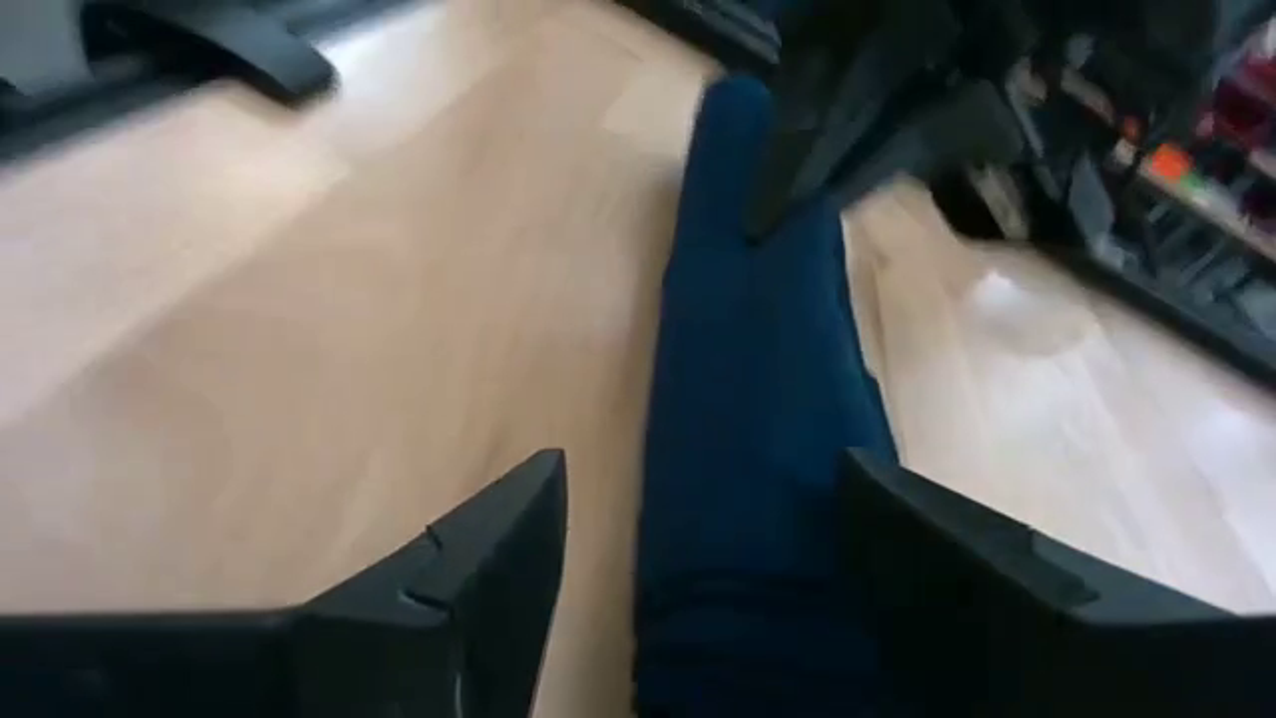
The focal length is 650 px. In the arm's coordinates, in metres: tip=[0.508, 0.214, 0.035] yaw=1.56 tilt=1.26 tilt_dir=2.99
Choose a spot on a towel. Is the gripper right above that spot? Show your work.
Towel: at (758, 441)
Spot straight below the gripper: (616, 583)
Error right in the picture ~ 0.016 m
Error up in the picture ~ 0.017 m
Picture right, in the arm's axes = (cos(yaw), sin(yaw)) = (cos(1.56), sin(1.56)) = (0.011, 1.000)
Picture up, in the arm's axes = (-sin(yaw), cos(yaw)) = (-1.000, 0.011)
Move = error right * picture right + error up * picture up = 0.016 * (0.011, 1.000) + 0.017 * (-1.000, 0.011) = (-0.017, 0.016) m
New position = tip + move = (0.508, 0.214) + (-0.017, 0.016) = (0.491, 0.230) m
Distance to move = sqrt((-0.017)**2 + 0.016**2) = 0.023 m
Lined up (within 0.02 m)? 0.023 >= 0.02, so no
